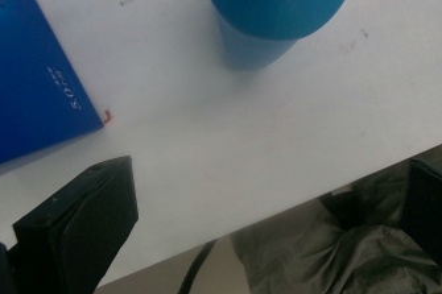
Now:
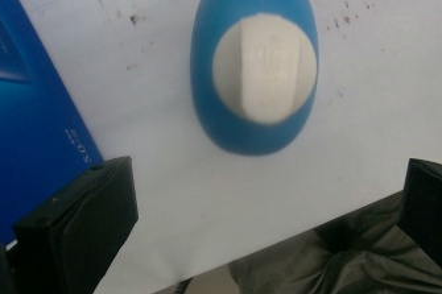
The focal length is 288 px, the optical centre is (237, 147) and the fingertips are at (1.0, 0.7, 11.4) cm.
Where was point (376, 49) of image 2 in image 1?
out of view
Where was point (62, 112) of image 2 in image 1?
[45, 49]
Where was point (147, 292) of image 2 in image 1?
[147, 264]
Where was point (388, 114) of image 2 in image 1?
[420, 59]
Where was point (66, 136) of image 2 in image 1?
[49, 75]
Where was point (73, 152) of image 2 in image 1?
[58, 94]
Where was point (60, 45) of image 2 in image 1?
out of view
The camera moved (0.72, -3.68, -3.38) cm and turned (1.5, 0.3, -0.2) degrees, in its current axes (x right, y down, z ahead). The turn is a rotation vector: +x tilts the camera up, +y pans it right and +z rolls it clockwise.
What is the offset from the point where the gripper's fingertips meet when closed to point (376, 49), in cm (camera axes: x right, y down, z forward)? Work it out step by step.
Match in image 1: out of view, so can't triangulate
Depth by eye ≈ 27.3 cm
Right of the camera ≈ 13.3 cm
Down from the camera ≈ -9.5 cm
Offset = (right, down, depth) − fingertips = (13.3, -9.5, 27.3) − (1.0, 0.7, 11.4) = (12.3, -10.2, 15.9) cm
Between the fingers? no
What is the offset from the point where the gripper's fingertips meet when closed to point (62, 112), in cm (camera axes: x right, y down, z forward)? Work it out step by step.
Match in image 1: (45, 49)
Lens distortion: small
Corrected for the turn = (45, 49) rotated by (-1.5, -0.3, 0.2) degrees = (45, 56)
Disparity in y = 56 − 112 = -56 px
Pixels from centre = 56 − 147 = -91 px
Depth = (focal length × move down − pixels from centre × move ahead) ÷ disparity = (288 × (-3.68) − (-91) × (-3.38)) ÷ (-56) = (-1059.84 − 307.58) ÷ (-56) = -1367.42 ÷ (-56) = 24.4 cm
Right of the camera ≈ -15.0 cm
Down from the camera ≈ -3.0 cm
Offset = (right, down, depth) − fingertips = (-15.0, -3.0, 24.4) − (1.0, 0.7, 11.4) = (-16.0, -3.7, 13.0) cm
Between the fingers? no
